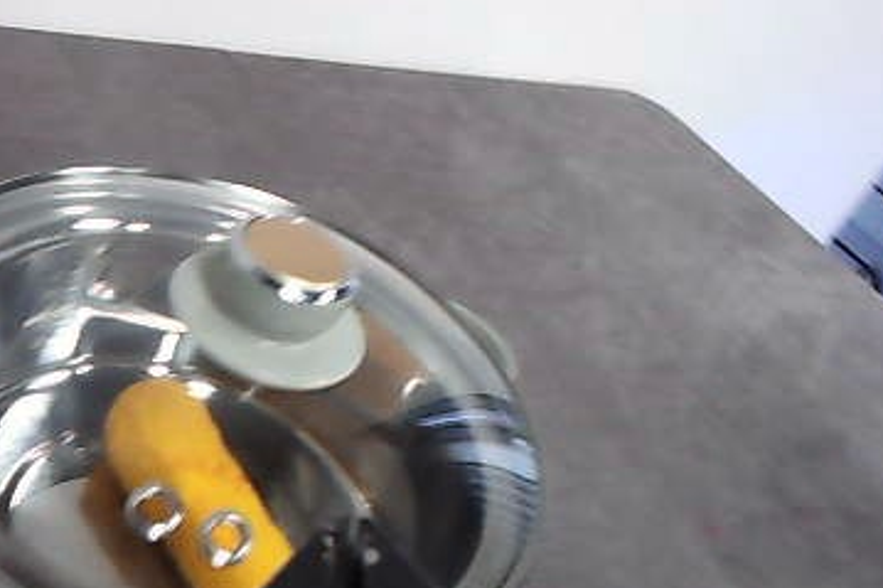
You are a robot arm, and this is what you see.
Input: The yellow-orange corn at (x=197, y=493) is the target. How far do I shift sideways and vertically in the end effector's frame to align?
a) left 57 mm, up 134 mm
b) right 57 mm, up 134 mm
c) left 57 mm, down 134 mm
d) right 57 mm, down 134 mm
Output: c
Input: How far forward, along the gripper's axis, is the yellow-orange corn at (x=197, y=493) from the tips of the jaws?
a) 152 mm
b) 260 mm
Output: b
